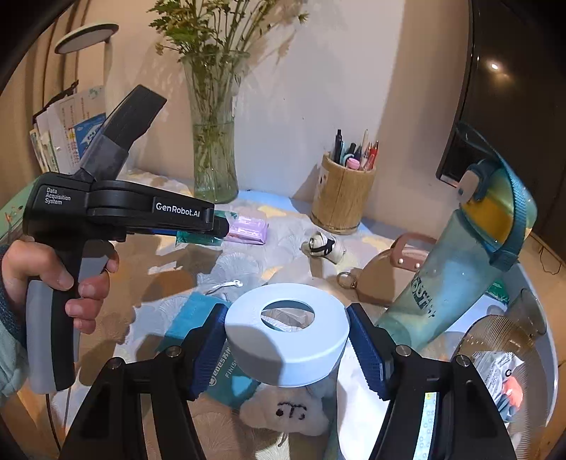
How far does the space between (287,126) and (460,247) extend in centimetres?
34.7

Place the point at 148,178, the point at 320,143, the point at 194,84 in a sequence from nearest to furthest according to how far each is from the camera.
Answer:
the point at 194,84
the point at 320,143
the point at 148,178

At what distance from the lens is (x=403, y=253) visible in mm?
220

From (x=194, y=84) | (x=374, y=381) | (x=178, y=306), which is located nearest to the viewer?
(x=374, y=381)

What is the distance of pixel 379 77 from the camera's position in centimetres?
24.9

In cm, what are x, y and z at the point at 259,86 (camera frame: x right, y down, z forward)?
(-4.6, -29.4, 30.9)

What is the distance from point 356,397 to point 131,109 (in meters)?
0.24

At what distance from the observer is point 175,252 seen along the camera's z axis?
0.29 m

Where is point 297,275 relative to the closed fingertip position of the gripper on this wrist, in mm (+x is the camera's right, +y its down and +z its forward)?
(15, -5, 154)

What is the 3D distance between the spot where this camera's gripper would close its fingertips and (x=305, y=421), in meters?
0.10

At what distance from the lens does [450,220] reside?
0.405 ft

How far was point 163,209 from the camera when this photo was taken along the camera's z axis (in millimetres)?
103

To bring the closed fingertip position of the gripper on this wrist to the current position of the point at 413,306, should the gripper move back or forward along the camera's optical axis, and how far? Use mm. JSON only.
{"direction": "forward", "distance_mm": 28}

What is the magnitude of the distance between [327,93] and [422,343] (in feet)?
1.25

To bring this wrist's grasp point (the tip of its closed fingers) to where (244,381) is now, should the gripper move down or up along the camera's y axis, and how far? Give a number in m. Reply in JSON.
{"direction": "down", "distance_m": 0.084}

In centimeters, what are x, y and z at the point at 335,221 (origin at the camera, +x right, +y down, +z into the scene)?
(8.2, -4.7, 34.9)

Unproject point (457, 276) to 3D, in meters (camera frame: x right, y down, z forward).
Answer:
(0.119, 0.018, 0.116)

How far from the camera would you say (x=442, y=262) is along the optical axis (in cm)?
12.8

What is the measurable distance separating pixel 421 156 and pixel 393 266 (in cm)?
24.1

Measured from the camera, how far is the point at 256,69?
0.942ft

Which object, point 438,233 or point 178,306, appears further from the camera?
point 438,233

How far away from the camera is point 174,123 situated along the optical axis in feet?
1.27

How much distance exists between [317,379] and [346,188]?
0.908 feet

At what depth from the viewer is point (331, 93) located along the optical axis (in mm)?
292

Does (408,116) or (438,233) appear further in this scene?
(438,233)

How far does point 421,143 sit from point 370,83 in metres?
0.14

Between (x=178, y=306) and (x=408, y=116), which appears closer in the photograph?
(x=178, y=306)
